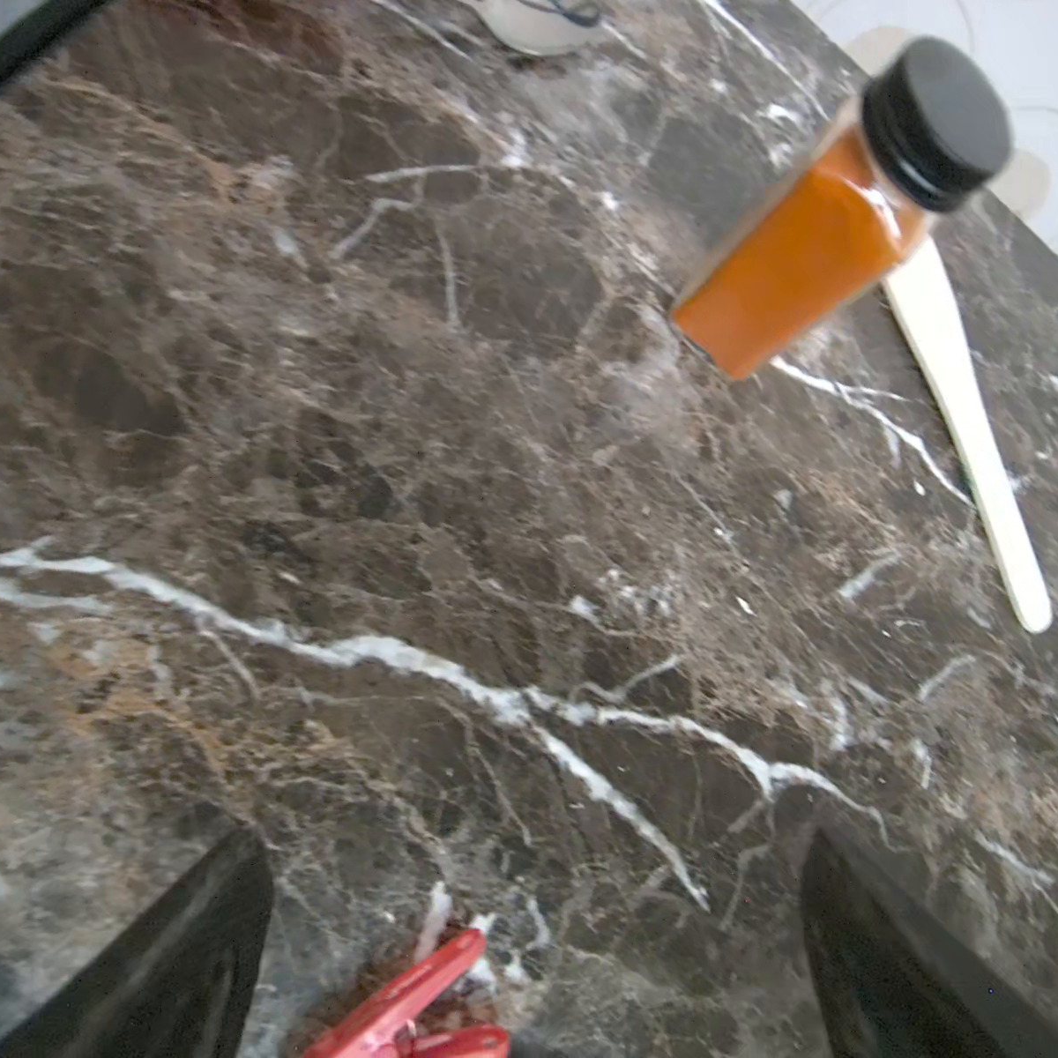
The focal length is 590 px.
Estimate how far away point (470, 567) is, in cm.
19.5
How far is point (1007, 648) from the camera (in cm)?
27.7
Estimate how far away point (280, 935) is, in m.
0.154
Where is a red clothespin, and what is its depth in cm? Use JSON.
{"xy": [419, 989], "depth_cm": 15.1}
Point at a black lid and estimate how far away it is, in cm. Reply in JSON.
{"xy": [936, 122], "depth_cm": 15.5}
